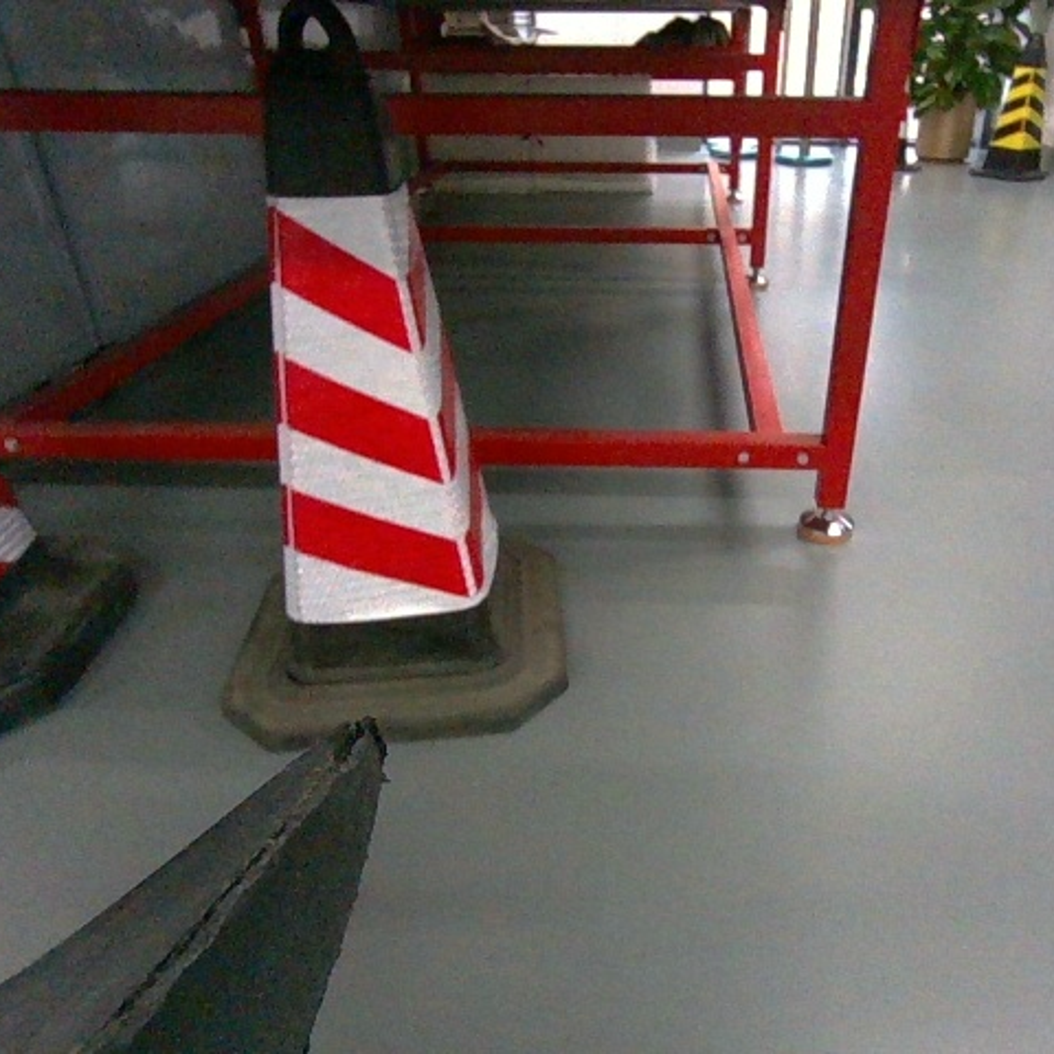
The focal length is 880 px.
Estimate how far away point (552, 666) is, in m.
0.972
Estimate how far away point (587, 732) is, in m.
0.920
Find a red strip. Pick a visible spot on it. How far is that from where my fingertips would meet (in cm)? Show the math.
Where the fingertips would meet: at (729, 745), depth ≈ 10.1 cm
Red strip: at (345, 286), depth ≈ 78.7 cm
Ahead = object depth - fingertip depth = 78.7 - 10.1 = 68.6 cm
Right of the fingertips ≈ -28.3 cm
Down from the fingertips ≈ -25.6 cm
Straight-line distance = √(ahead² + right² + down²) = √(68.6² + (-28.3)² + (-25.6)²) = 78.5 cm
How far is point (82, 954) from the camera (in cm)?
6.8
